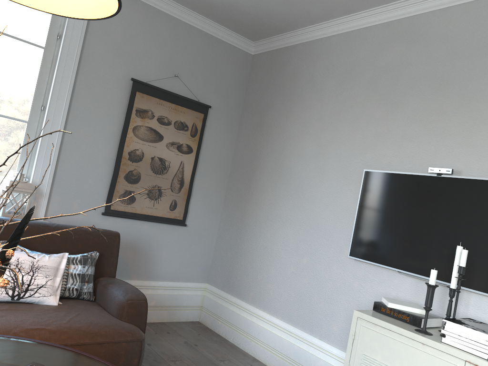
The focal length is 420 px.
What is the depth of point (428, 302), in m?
1.966
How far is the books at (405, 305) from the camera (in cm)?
225.4
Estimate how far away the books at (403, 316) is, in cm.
223.6
